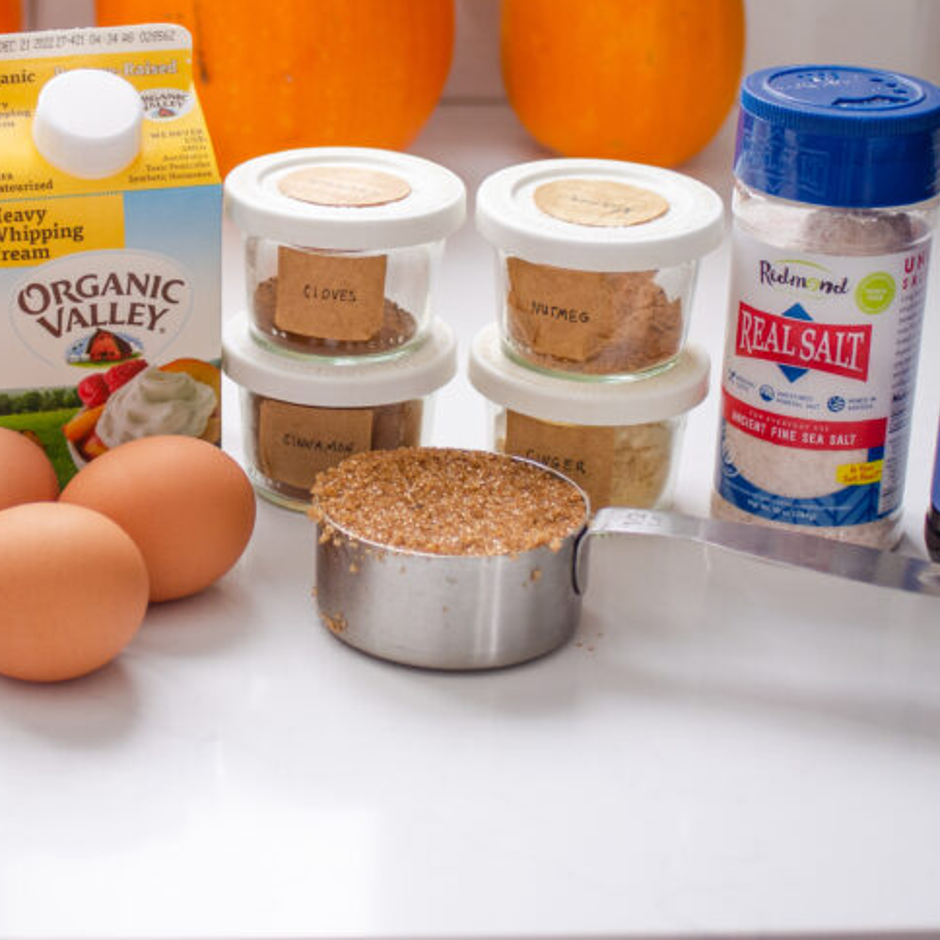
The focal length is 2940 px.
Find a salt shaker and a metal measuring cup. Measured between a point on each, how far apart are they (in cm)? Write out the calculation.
Salt shaker: pixel (828, 298), depth ≈ 80.4 cm
Metal measuring cup: pixel (554, 587), depth ≈ 78.0 cm
Difference in the image plane ≈ 10.9 cm
Depth difference = 80.4 - 78.0 = 2.4 cm
Straight-line distance = sqrt(difference in the image plane^2 + depth difference^2) = sqrt(10.9^2 + 2.4^2) = 11.2 cm
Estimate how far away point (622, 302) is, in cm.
83.3
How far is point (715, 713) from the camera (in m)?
0.76
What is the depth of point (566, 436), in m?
0.84
